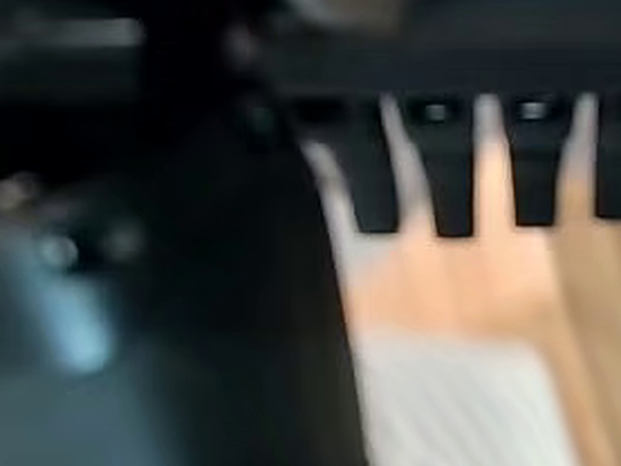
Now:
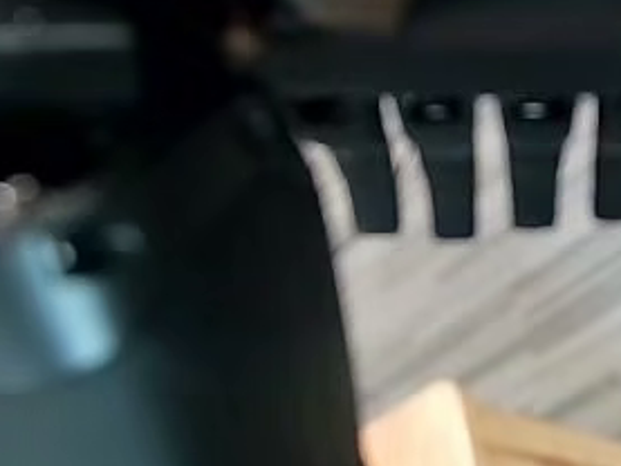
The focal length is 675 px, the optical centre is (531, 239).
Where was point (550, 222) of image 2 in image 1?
on the gripper
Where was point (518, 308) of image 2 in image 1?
hidden
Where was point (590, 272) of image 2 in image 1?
out of view
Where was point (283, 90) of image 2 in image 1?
on the gripper
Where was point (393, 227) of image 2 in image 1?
on the gripper
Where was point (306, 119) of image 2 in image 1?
on the gripper
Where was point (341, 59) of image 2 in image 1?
on the gripper
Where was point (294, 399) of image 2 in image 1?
on the gripper
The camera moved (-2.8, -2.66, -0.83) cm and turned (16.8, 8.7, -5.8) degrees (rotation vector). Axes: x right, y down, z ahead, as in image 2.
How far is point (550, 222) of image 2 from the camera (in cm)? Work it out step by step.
Match in image 1: it moves with the camera, so can't triangulate
Depth ≈ 13.0 cm
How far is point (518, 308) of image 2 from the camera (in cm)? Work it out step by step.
Match in image 1: hidden, so can't triangulate
Depth ≈ 100.2 cm
